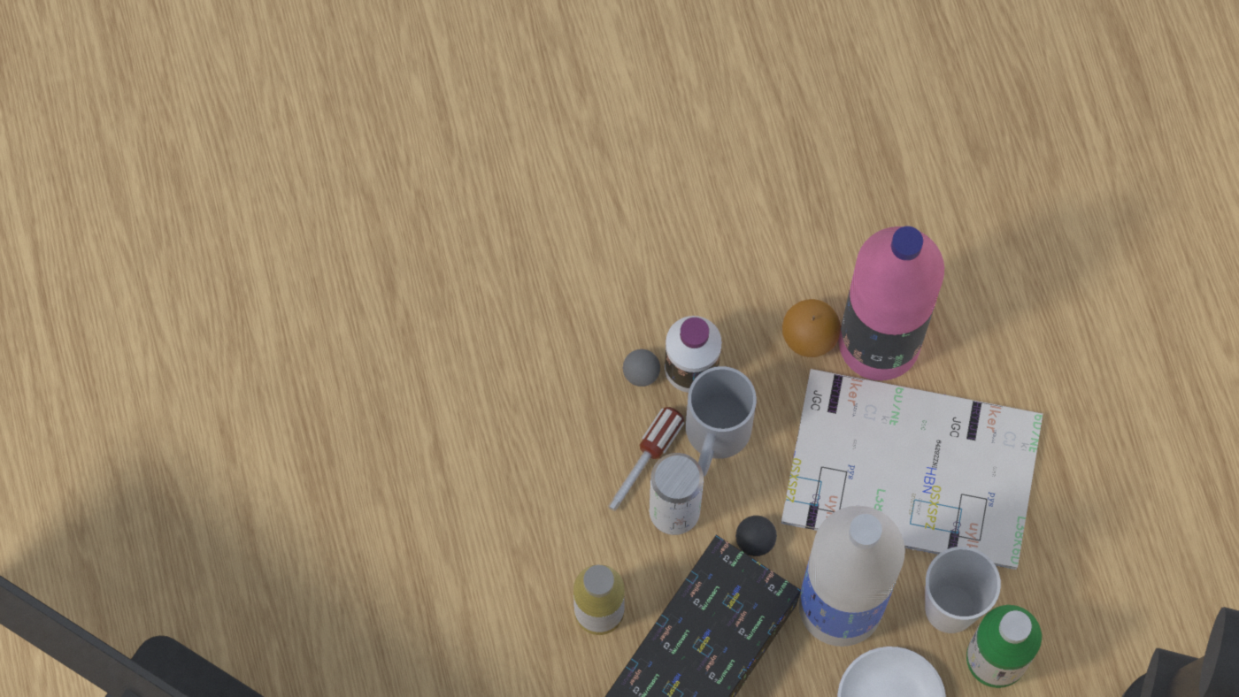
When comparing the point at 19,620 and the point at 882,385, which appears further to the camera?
the point at 882,385

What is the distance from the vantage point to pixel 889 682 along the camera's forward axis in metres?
2.98

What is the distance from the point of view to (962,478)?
3.05 meters

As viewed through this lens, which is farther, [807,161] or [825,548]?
[807,161]

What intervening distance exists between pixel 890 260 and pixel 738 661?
43.7 centimetres

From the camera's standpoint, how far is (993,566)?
2911 mm

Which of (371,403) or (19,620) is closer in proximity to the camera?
(19,620)

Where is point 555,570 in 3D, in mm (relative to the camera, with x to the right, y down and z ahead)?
(-67, 231, 3025)

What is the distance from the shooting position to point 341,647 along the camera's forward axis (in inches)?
118.09

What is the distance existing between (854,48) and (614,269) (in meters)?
0.37

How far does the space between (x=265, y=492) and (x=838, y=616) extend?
624mm

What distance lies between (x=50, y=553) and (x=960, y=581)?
37.20 inches

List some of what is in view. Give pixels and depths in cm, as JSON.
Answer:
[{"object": "bottle", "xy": [890, 302], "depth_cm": 286.5}, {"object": "mug", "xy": [719, 414], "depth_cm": 307.4}]

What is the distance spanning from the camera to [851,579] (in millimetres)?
2767

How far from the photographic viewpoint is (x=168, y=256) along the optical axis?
3132 mm

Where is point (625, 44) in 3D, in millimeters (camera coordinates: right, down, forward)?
(6, -336, 3211)

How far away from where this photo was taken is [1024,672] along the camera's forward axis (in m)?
2.97

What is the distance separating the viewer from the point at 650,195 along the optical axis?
3155 millimetres
